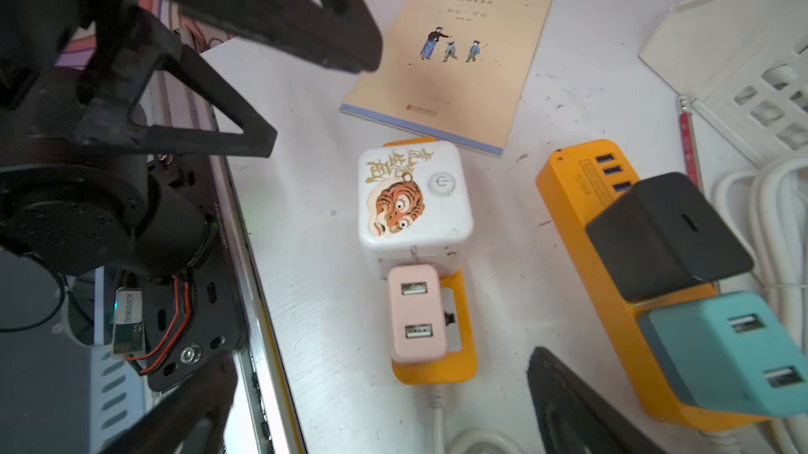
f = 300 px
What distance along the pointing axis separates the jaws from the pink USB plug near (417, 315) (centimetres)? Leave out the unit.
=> 3.9
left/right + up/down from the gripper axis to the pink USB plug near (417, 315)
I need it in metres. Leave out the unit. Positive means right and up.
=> (0.015, -0.021)
